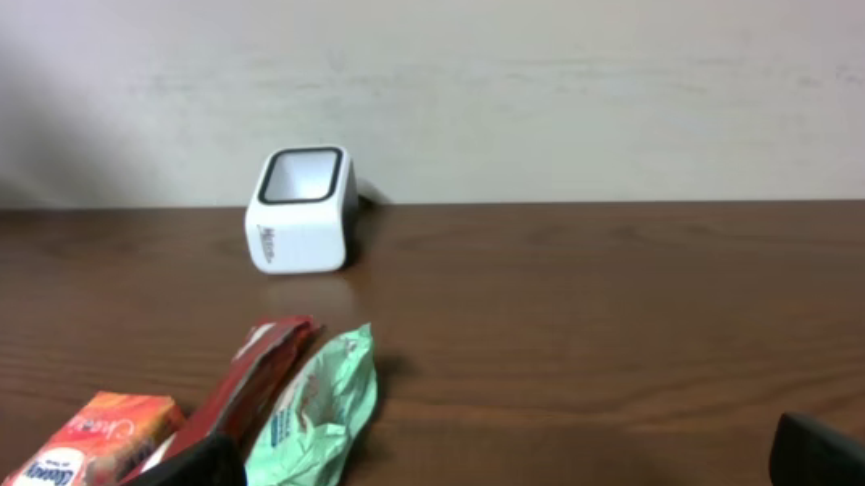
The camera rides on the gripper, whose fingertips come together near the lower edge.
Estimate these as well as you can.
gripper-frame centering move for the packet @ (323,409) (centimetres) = left 9.6, then down 11.3
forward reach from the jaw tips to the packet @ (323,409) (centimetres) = 16.0
